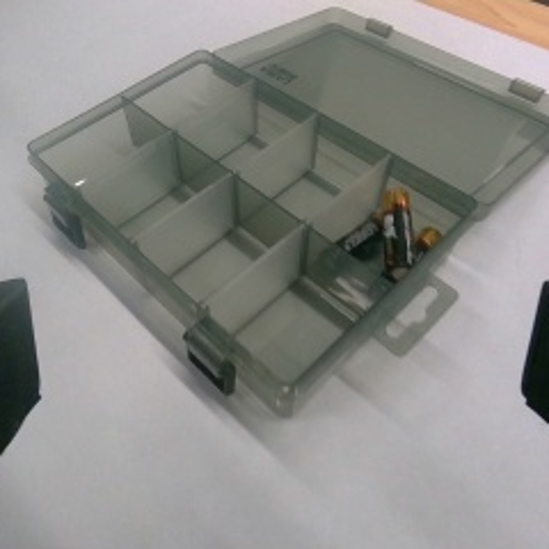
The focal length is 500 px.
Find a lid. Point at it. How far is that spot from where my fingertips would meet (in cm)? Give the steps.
Where the fingertips would meet: at (269, 303), depth ≈ 11.2 cm
Lid: at (472, 122), depth ≈ 31.6 cm
Forward = object depth − fingertip depth = 31.6 − 11.2 = 20.4 cm
Right of the fingertips ≈ 14.6 cm
Down from the fingertips ≈ -10.3 cm
Distance = √(forward² + right² + down²) = √(20.4² + 14.6² + (-10.3)²) = 27.1 cm
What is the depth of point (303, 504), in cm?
19.8
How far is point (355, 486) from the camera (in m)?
0.200
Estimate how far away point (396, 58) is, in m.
0.360
